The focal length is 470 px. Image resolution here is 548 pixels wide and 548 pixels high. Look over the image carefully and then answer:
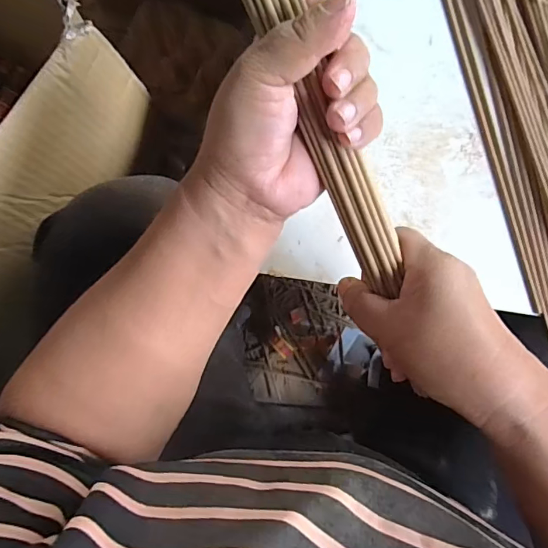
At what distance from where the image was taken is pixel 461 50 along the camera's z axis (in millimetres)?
353

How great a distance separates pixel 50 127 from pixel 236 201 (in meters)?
0.219

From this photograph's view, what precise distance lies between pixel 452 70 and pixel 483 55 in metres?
0.028

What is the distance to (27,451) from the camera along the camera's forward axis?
24.1 centimetres

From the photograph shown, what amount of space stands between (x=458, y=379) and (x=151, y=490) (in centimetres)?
14.5

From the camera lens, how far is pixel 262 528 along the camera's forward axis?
0.181 meters

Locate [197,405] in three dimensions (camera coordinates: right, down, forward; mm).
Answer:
(-55, 95, 354)

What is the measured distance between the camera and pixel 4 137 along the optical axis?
34.8cm

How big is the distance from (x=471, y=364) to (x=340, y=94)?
139 millimetres

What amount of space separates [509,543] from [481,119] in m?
0.284

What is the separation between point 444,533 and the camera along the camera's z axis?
20.7 centimetres

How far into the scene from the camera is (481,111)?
35.2 cm

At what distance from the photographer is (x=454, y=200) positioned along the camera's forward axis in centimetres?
35.0

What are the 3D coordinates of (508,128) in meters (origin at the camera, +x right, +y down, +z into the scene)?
(0.183, -0.113, 0.351)

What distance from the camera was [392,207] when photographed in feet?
1.137

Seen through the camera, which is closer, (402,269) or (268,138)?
(268,138)

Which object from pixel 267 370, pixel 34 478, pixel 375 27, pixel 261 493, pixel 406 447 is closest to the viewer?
pixel 261 493

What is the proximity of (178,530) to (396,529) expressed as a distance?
9.4cm

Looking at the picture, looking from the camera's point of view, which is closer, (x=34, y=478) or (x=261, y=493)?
(x=261, y=493)

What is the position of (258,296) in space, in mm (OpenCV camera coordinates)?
(-23, 34, 764)

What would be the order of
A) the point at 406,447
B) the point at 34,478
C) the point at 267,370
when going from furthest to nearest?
the point at 267,370
the point at 406,447
the point at 34,478

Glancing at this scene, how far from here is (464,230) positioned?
1.155 feet

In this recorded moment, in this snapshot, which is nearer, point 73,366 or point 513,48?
point 73,366
